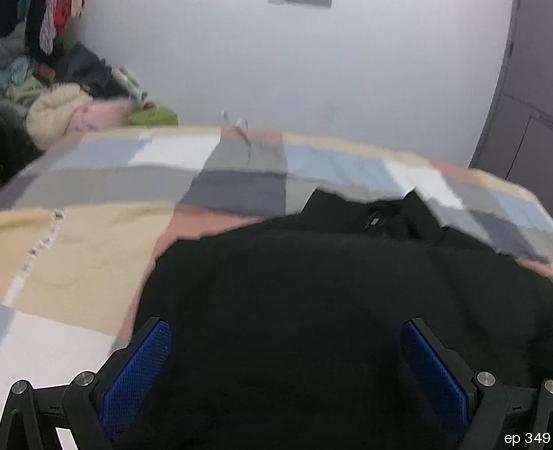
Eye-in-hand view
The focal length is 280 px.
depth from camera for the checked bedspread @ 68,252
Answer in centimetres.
about 32.5 cm

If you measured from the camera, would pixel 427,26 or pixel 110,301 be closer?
pixel 110,301

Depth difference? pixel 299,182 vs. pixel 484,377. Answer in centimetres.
about 47.3 cm

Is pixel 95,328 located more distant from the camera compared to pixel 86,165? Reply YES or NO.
NO

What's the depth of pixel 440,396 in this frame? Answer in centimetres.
about 7.2 cm

